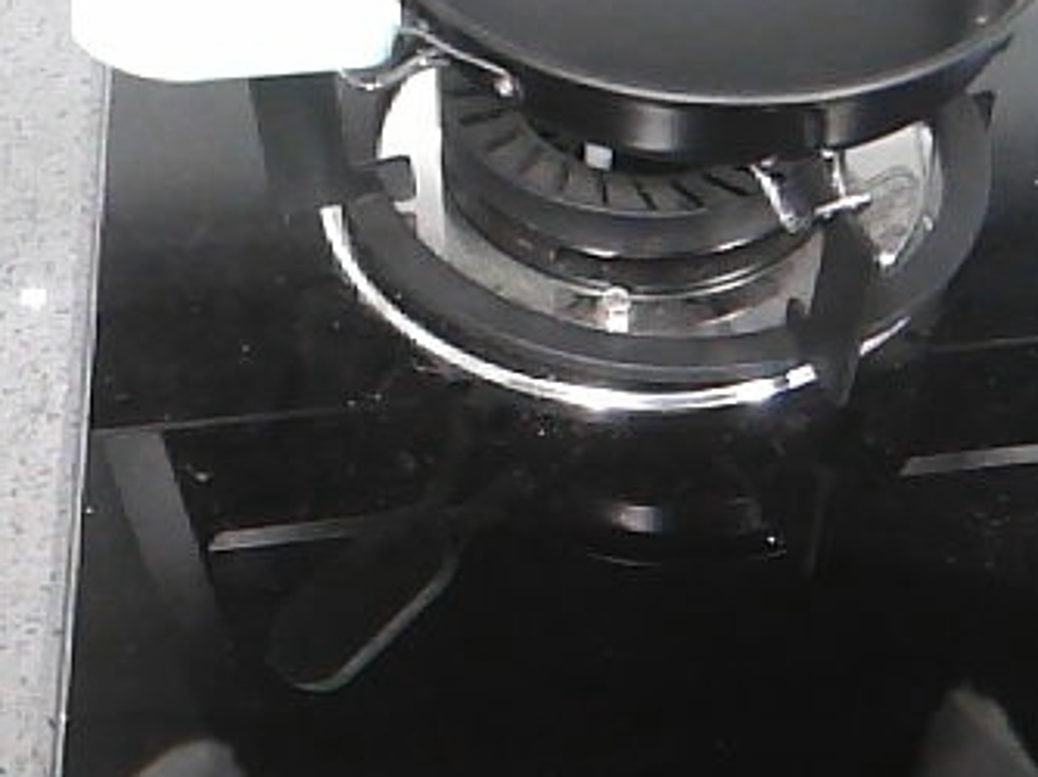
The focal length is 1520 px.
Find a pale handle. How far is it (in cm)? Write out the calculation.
Pixel: (188, 20)
Edge pixels: (73, 18), (399, 18)
Span in pixels = 399 - 73 = 326 px
Actual span ~ 6.4 cm
Depth = focal length * actual span / span in pixels = 1520 * 6.4 / 326 = 29.8 cm
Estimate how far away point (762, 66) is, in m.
0.35
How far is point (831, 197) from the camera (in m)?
0.34
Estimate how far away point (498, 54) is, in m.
0.32
